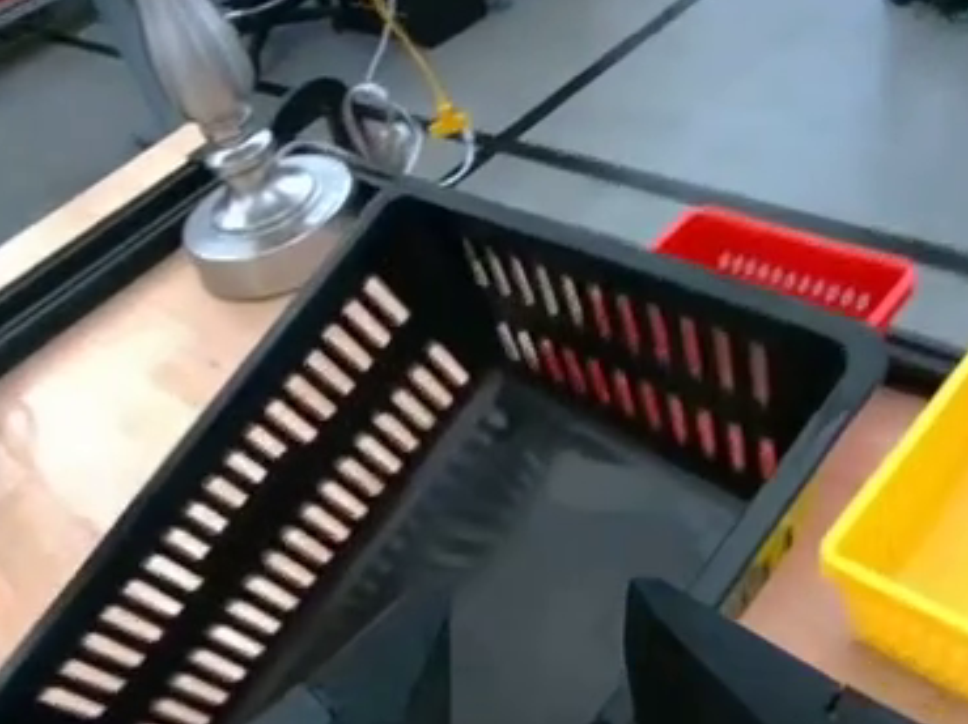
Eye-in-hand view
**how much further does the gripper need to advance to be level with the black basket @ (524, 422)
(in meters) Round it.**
0.09 meters

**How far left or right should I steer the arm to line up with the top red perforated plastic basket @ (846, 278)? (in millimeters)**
162 millimeters to the right

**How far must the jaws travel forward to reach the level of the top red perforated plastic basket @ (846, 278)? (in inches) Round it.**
11 inches

